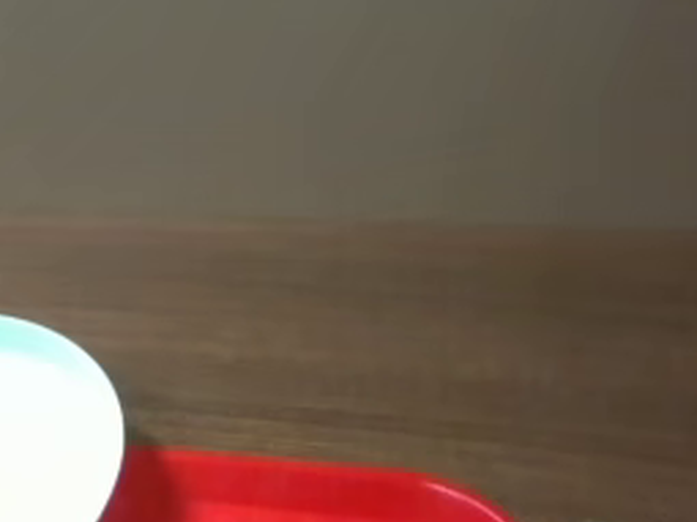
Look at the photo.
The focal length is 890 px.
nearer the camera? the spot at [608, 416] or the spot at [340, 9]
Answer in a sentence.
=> Between the spot at [608, 416] and the spot at [340, 9], the lens is nearest to the spot at [608, 416].
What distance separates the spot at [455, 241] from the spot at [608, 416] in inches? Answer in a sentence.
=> The spot at [608, 416] lies at a distance from the spot at [455, 241] of about 7.6 in.
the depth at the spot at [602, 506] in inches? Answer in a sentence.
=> The spot at [602, 506] has a depth from the camera of 15.4 in.
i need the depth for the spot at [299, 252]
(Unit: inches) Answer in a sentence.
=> From the viewpoint of this photo, the spot at [299, 252] is 23.1 in away.
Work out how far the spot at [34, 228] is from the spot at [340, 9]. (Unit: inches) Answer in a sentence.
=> The distance of the spot at [34, 228] from the spot at [340, 9] is about 10.1 in.
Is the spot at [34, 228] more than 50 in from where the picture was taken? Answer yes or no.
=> no
